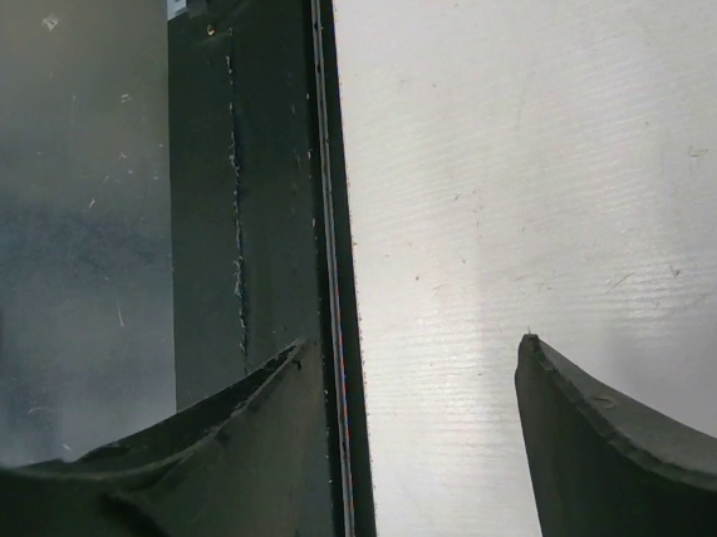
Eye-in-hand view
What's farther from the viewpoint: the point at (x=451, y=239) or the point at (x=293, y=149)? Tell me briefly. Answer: I'd go with the point at (x=293, y=149).
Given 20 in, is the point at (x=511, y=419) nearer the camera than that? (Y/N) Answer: Y.
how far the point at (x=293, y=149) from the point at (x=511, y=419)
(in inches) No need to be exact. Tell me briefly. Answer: My estimate is 9 in.
